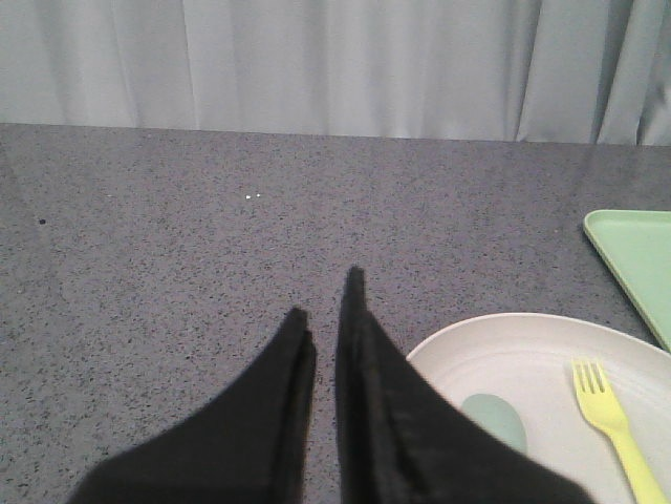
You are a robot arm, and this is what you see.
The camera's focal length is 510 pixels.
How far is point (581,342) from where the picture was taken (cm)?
36.3 cm
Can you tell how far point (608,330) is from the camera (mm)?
358 mm
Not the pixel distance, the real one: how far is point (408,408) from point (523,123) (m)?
0.702 m
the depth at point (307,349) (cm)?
10.5 cm
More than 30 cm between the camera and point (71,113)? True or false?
True
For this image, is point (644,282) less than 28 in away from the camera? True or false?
True
